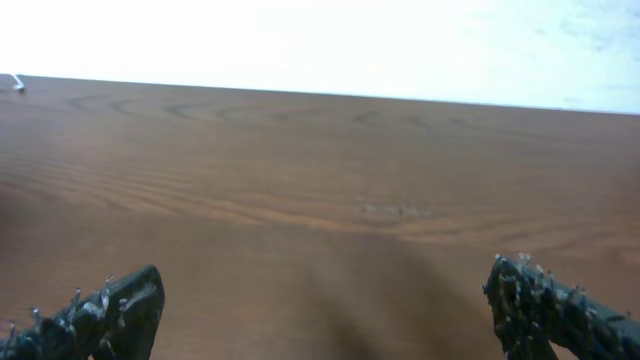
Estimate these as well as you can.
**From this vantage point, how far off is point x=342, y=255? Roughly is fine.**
~33cm

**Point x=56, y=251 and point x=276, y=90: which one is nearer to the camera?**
Point x=56, y=251

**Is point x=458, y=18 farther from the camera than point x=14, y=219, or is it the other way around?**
Point x=458, y=18

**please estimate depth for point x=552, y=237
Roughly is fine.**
~35cm

